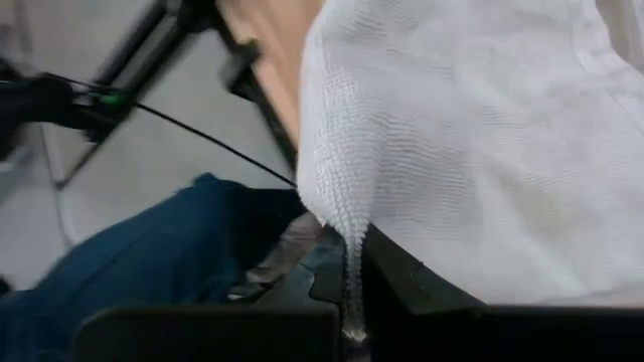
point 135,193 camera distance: 159.3 cm.
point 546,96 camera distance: 20.6 cm.
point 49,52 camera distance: 216.9 cm.
